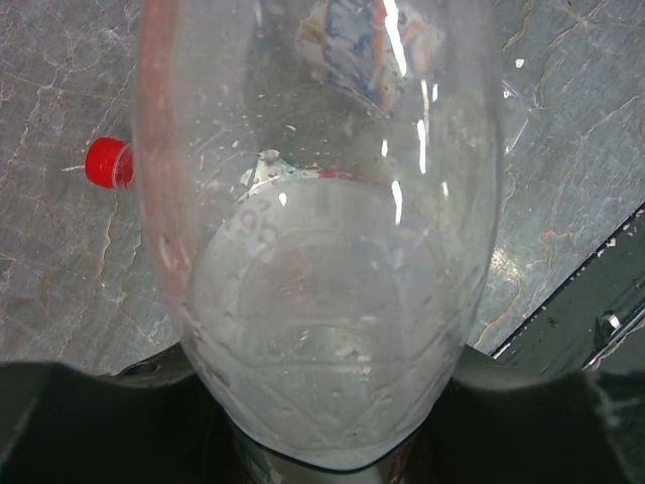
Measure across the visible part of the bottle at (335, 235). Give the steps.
Real size ≈ 26.5 cm
Edge pixels: (147, 235), (494, 235)
Size in the image = 494 − 147 = 347 px
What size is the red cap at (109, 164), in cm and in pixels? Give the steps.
Real size ≈ 3.1 cm
Edge pixels: (109, 137), (109, 188)
Size in the image = 188 − 137 = 51 px
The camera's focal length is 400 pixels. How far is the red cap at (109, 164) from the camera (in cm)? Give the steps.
Depth = focal length × real size ÷ size in the image = 400 × 3.1 ÷ 51 = 24.3 cm
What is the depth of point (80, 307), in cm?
29.2
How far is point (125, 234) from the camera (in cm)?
28.8
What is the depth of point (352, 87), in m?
0.275
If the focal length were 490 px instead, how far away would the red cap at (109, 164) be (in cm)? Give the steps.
Depth = focal length × real size ÷ size in the image = 490 × 3.1 ÷ 51 = 29.8 cm
